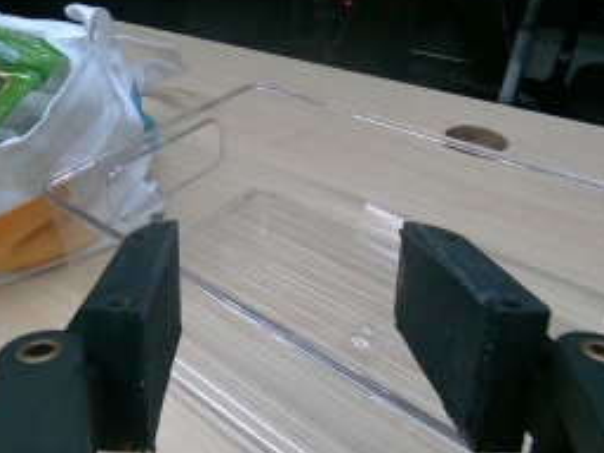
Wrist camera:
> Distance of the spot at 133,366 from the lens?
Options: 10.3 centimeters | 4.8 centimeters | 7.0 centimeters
7.0 centimeters
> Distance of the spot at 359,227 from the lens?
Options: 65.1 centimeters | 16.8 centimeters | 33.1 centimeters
33.1 centimeters
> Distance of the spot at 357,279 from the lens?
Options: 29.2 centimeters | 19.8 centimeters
29.2 centimeters
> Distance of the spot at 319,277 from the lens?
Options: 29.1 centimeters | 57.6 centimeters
29.1 centimeters
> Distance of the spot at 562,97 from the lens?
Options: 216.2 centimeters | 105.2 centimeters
105.2 centimeters
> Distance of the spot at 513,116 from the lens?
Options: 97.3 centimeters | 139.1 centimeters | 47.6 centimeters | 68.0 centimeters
47.6 centimeters
